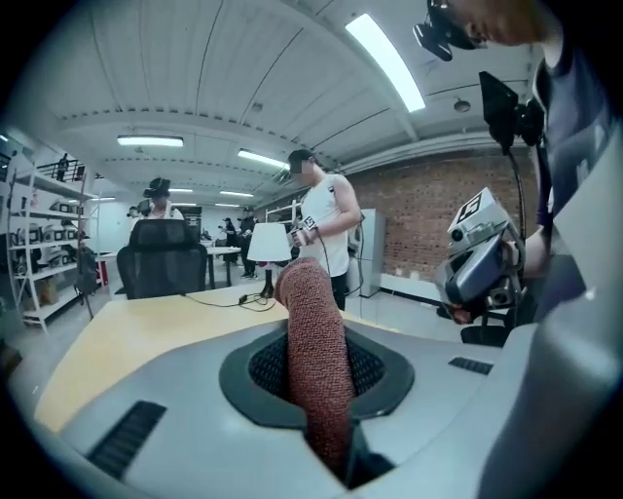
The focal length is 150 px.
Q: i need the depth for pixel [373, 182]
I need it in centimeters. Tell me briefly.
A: From where the picture was taken, pixel [373, 182] is about 285.7 cm away.
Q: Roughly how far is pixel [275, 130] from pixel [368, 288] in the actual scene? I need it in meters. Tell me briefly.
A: The estimated distance from pixel [368, 288] to pixel [275, 130] is 3.278 m.
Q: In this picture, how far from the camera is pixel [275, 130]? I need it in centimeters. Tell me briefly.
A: The camera sees pixel [275, 130] at a depth of 220.1 cm.
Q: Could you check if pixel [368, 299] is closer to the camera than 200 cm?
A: no
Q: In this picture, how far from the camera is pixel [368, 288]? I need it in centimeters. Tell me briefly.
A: In camera coordinates, pixel [368, 288] has a depth of 241.5 cm.
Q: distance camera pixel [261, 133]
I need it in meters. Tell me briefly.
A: The distance from the camera to pixel [261, 133] is 2.158 m.
